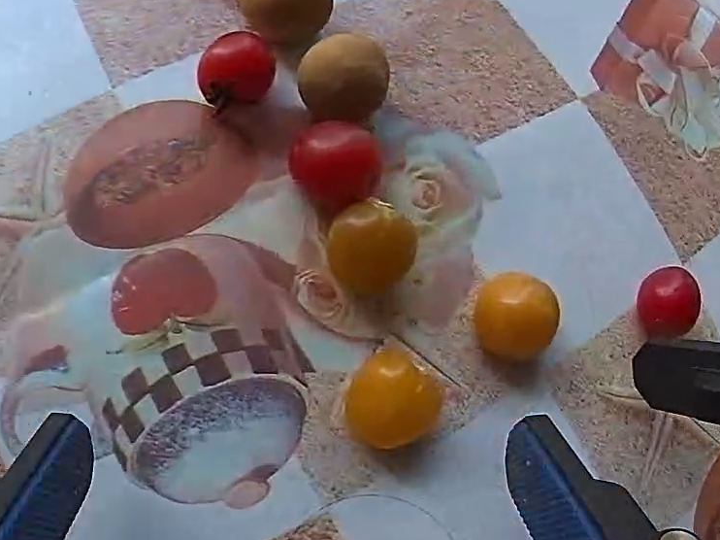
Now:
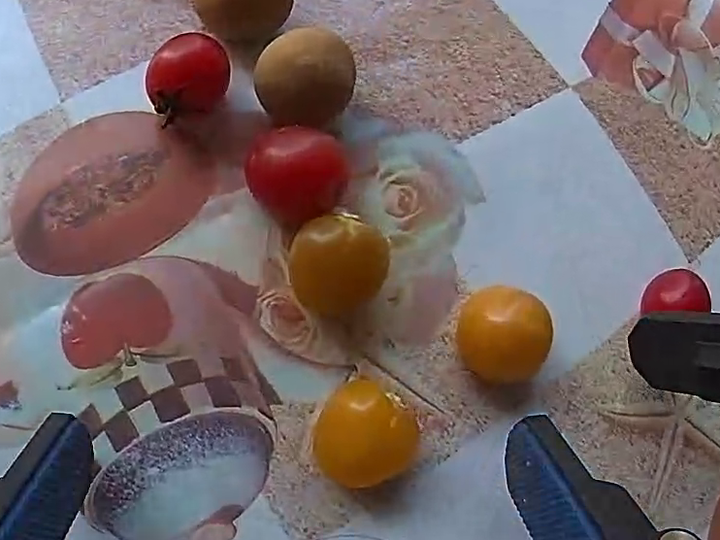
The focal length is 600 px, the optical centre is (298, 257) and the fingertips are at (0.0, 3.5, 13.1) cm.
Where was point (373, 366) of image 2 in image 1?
[398, 341]
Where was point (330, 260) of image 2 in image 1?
[366, 244]
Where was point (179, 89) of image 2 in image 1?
[229, 83]
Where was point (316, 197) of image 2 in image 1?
[353, 187]
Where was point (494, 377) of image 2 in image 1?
[507, 354]
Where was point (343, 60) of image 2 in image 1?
[380, 65]
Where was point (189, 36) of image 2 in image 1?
[238, 34]
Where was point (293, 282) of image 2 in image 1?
[330, 262]
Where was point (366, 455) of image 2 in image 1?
[392, 418]
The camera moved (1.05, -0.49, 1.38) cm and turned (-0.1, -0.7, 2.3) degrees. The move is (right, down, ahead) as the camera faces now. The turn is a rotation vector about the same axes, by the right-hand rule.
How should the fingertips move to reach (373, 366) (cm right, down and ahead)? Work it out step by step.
Match in image 1: (398, 341)
Lens distortion: small
Without the rotation = (398, 341) rotated by (0.1, 0.7, -2.3) degrees = (409, 336)
Disparity in x = 409 - 373 = 36 px
Pixels from centre = 409 - 298 = 111 px
Depth = (focal length * move right - pixels from centre * move ahead) / disparity = (600 * 1.05 - 111 * 1.38) / 36 = (630 - 153.18) / 36 = 476.82 / 36 = 13.2 cm
Right of the camera = (x - centre x) * depth / focal length = (373 - 298) * 13.2 / 600 = 1.6 cm
Down from the camera = (y - centre y) * depth / focal length = (366 - 257) * 13.2 / 600 = 2.4 cm
From the fingertips = (right, down, depth) - fingertips = (1.6, 2.4, 13.2) - (0.0, 3.5, 13.1) = (1.6, -1.1, 0.1) cm
Between the fingers? yes
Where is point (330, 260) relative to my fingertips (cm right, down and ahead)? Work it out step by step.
Match in image 1: (366, 244)
Lens distortion: small
Without the rotation = (366, 244) rotated by (0.1, 0.7, -2.3) degrees = (373, 240)
Disparity in x = 373 - 330 = 43 px
Pixels from centre = 373 - 298 = 75 px
Depth = (focal length * move right - pixels from centre * move ahead) / disparity = (600 * 1.05 - 75 * 1.38) / 43 = (630 - 103.5) / 43 = 526.5 / 43 = 12.2 cm
Right of the camera = (x - centre x) * depth / focal length = (330 - 298) * 12.2 / 600 = 0.7 cm
Down from the camera = (y - centre y) * depth / focal length = (260 - 257) * 12.2 / 600 = 0.1 cm
From the fingertips = (right, down, depth) - fingertips = (0.7, 0.1, 12.2) - (0.0, 3.5, 13.1) = (0.7, -3.4, -0.9) cm
Between the fingers? no
